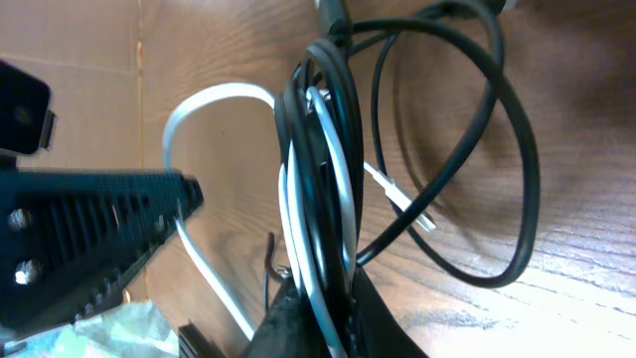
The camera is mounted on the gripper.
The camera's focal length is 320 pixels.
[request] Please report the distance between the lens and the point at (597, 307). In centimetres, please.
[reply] 13.6
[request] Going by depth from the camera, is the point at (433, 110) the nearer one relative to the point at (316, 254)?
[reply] No
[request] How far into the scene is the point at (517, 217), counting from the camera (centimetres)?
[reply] 15.9
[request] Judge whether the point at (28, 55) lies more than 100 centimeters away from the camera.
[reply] No
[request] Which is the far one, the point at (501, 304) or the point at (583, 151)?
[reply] point at (501, 304)
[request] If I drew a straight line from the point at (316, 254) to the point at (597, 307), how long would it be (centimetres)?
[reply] 14.0
